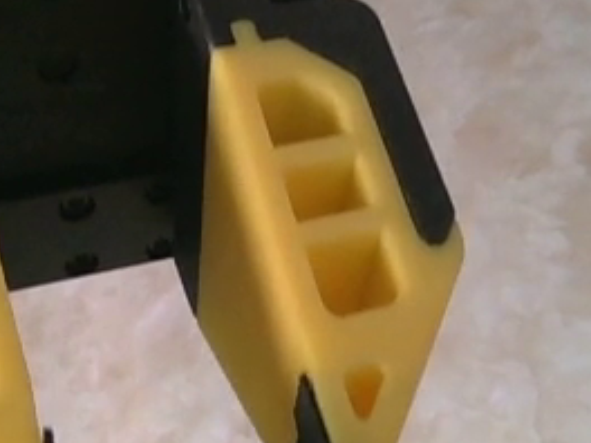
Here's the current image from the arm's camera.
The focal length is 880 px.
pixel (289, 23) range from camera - 12.3 centimetres
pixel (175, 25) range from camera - 13.5 centimetres
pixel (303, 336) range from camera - 10.4 centimetres
